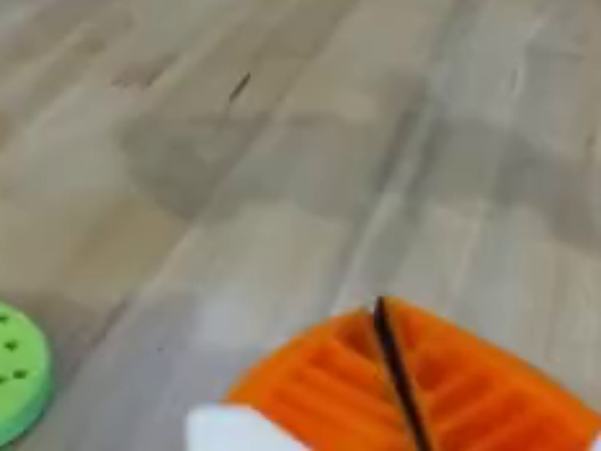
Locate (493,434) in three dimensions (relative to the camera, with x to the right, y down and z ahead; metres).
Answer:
(0.027, 0.030, 0.140)

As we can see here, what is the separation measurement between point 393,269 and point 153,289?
126 mm

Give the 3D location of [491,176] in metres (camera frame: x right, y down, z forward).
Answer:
(0.111, -0.028, 0.595)

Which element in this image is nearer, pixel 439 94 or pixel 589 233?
pixel 589 233

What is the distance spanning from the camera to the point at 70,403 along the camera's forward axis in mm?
390

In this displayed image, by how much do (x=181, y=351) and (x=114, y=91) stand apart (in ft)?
0.88

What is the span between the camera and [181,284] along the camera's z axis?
18.46 inches

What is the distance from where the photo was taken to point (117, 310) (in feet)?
1.46

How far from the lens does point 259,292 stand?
472mm

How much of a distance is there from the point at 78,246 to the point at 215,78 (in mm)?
226

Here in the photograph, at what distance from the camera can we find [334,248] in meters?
0.51

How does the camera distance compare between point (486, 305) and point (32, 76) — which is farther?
point (32, 76)

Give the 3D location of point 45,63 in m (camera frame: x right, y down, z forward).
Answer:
(-0.184, -0.118, 0.668)

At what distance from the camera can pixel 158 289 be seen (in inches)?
18.21

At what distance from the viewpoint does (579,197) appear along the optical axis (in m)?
0.58

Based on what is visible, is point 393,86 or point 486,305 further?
point 393,86

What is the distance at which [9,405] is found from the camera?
1.179 ft

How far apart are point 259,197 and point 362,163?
78 mm

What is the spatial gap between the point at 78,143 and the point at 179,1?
254mm

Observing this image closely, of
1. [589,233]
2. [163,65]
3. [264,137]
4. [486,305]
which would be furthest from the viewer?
[163,65]

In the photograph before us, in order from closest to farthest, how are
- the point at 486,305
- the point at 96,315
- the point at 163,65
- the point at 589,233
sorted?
1. the point at 96,315
2. the point at 486,305
3. the point at 589,233
4. the point at 163,65

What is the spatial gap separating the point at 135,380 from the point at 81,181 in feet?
0.56

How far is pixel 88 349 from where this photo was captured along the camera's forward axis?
0.42m
